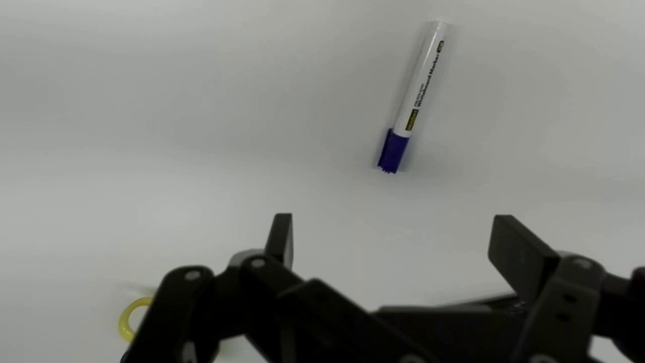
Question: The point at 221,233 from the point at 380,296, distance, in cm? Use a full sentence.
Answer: The actual distance between the point at 221,233 and the point at 380,296 is close to 19.5 cm.

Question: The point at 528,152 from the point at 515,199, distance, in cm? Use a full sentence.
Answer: The actual distance between the point at 528,152 and the point at 515,199 is close to 4.8 cm.

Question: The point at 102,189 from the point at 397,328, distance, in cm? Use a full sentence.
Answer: The actual distance between the point at 102,189 and the point at 397,328 is close to 42.7 cm.

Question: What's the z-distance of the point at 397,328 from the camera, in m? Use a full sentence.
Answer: From where the picture was taken, the point at 397,328 is about 0.086 m away.

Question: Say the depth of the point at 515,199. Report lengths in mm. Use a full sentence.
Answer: The z-distance from the camera to the point at 515,199 is 349 mm.

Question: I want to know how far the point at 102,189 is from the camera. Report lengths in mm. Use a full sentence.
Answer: In this image, the depth of the point at 102,189 is roughly 418 mm.

